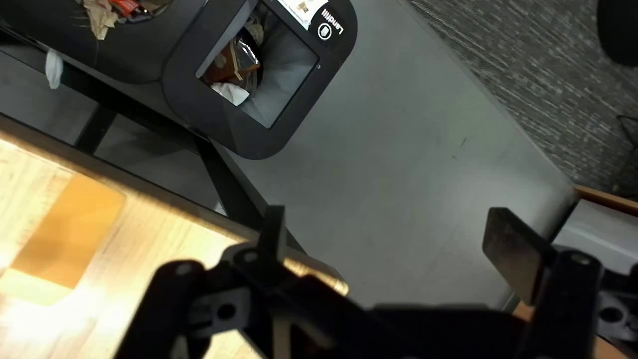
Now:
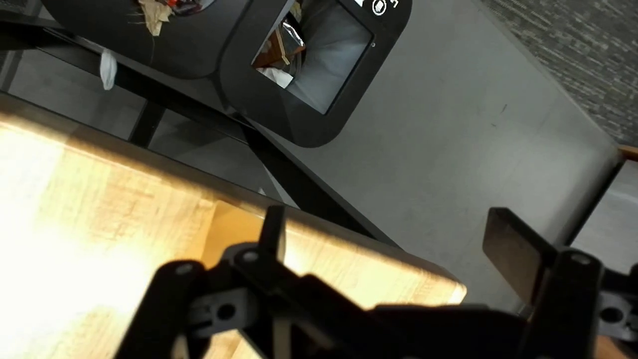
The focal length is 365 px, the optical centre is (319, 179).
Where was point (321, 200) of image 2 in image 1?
[243, 204]
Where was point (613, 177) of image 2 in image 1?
[569, 215]
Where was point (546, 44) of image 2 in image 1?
[504, 84]
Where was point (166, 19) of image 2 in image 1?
[112, 25]
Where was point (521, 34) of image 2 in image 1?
[479, 73]
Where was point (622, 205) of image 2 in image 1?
[578, 241]
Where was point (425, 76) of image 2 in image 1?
[387, 105]
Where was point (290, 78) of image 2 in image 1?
[246, 94]
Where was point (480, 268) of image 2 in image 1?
[439, 297]
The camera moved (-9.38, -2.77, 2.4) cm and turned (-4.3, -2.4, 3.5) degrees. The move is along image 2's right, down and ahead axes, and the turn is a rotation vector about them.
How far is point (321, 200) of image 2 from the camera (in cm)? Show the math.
Match in image 1: (243, 204)
Lens distortion: small
Without the rotation = (243, 204) rotated by (4.3, 2.4, -3.5) degrees = (260, 181)
Parallax in x = 260 - 321 = -61 px
Pixels from centre = 260 - 319 = -59 px
Depth = (focal length * move right - pixels from centre * move ahead) / parallax = (365 * (-9.38) - (-59) * 2.4) / (-61) = (-3423.7 - (-141.6)) / (-61) = -3282.1 / (-61) = 53.8 cm
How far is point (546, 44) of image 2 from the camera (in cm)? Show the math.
Match in image 1: (504, 84)
Lens distortion: small
Without the rotation = (504, 84) rotated by (4.3, 2.4, -3.5) degrees = (521, 39)
Parallax in x = 521 - 546 = -25 px
Pixels from centre = 521 - 319 = 202 px
Depth = (focal length * move right - pixels from centre * move ahead) / parallax = (365 * (-9.38) - 202 * 2.4) / (-25) = (-3423.7 - 484.8) / (-25) = -3908.5 / (-25) = 156.3 cm
